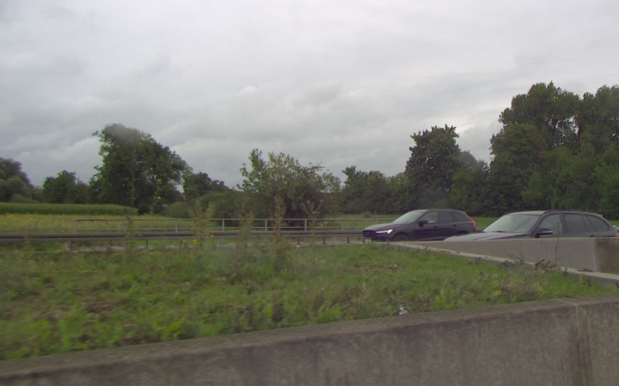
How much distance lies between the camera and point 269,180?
1910 inches

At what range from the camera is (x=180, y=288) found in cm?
350

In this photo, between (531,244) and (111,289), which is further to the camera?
(531,244)

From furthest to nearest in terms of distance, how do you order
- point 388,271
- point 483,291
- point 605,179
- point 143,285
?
point 605,179 > point 388,271 > point 143,285 > point 483,291

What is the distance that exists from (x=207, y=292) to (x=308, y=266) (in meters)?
1.24

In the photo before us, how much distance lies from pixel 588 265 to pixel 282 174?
39.6m

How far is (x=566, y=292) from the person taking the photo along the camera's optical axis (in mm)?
3167

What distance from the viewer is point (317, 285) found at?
11.1ft

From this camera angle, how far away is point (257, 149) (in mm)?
51289

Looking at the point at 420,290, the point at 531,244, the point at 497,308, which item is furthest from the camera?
the point at 531,244

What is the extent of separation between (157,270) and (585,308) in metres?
3.04

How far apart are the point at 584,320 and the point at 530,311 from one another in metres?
0.34

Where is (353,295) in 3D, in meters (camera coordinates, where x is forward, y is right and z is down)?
(3.12, 0.27, 0.60)

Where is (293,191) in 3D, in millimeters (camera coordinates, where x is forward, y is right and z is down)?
(50432, -1459, -128)

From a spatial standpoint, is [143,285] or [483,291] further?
[143,285]

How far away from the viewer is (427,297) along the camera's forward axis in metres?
3.12

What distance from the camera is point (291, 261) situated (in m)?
4.52

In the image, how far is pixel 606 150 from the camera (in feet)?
238

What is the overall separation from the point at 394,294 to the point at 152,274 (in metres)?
1.79

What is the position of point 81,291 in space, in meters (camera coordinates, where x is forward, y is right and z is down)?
(3.44, -1.41, 0.59)

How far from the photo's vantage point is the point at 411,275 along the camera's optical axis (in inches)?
152

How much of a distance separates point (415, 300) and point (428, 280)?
1.99ft

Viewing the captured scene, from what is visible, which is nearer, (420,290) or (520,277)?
(420,290)
